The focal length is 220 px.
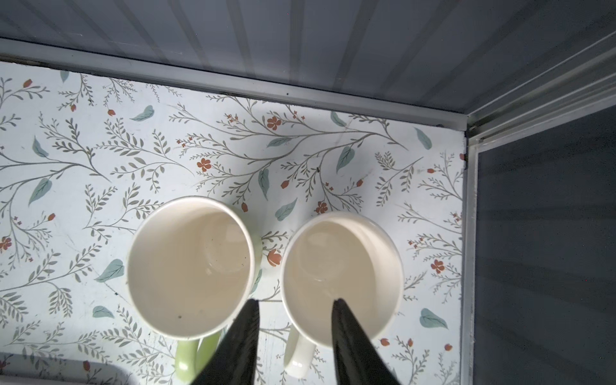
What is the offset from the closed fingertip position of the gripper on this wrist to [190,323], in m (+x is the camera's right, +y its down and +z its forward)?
(-0.069, 0.033, 0.048)

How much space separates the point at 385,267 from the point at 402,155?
0.156m

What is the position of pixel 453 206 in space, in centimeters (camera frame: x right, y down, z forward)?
(18.4, 2.1, 25.2)

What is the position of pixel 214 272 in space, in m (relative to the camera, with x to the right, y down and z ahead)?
(-0.086, 0.083, 0.226)

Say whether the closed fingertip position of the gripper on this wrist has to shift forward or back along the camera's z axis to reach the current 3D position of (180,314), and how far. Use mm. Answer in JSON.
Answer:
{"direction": "forward", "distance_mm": 53}

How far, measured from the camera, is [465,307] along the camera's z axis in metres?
0.270

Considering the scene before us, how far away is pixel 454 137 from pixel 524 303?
0.590 ft

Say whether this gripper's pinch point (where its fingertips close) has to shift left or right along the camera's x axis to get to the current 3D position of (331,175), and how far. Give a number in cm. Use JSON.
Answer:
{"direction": "right", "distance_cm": 4.1}

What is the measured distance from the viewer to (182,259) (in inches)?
7.29

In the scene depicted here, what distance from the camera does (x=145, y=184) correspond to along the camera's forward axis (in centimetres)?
24.4

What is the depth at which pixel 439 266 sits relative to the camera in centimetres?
24.3

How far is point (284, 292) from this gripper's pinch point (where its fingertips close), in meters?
0.045

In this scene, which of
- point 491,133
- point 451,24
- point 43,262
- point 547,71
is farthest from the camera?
point 491,133

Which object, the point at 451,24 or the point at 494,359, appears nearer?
the point at 451,24

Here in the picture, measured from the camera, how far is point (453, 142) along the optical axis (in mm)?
262

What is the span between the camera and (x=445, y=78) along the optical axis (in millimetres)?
232

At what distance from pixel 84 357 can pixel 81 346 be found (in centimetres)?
1.1

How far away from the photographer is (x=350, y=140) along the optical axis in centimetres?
25.8

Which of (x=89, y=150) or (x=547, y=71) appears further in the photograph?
(x=89, y=150)

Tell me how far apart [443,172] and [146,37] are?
1.223 ft

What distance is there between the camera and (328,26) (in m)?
0.195

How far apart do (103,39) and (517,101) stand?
18.85 inches

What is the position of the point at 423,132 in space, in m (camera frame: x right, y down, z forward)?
(0.155, -0.064, 0.263)

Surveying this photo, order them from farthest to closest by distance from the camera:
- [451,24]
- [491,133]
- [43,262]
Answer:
[491,133] → [43,262] → [451,24]

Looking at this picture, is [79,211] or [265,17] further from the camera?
[79,211]

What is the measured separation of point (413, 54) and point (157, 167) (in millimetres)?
292

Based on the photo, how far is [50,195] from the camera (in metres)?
0.238
